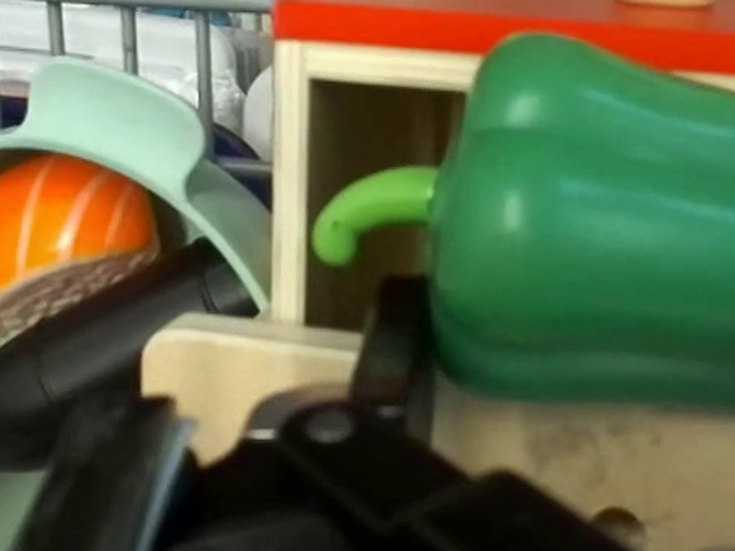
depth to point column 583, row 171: 5 inches
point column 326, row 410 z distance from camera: 5 inches
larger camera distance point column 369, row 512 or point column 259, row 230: point column 259, row 230
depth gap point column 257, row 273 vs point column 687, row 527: 3 inches
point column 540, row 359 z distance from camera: 6 inches
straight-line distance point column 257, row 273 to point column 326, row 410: 5 inches
